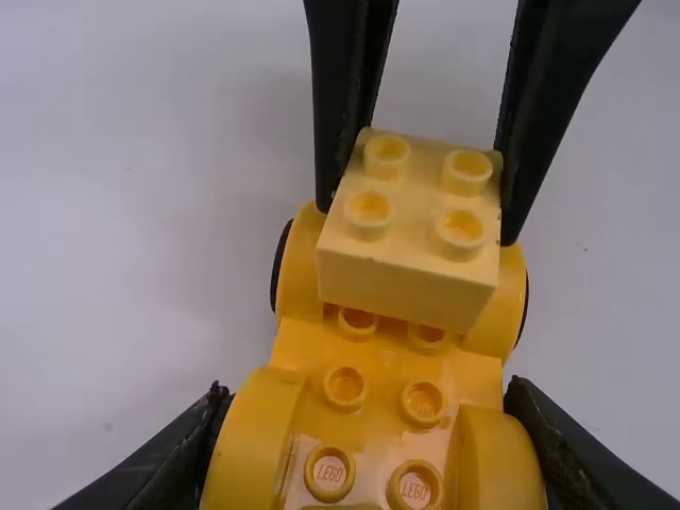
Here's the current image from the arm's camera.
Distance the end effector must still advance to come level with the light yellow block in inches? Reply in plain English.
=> Around 0.2 inches forward.
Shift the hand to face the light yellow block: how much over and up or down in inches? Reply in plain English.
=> Just 0.5 inches right and 1.7 inches up.
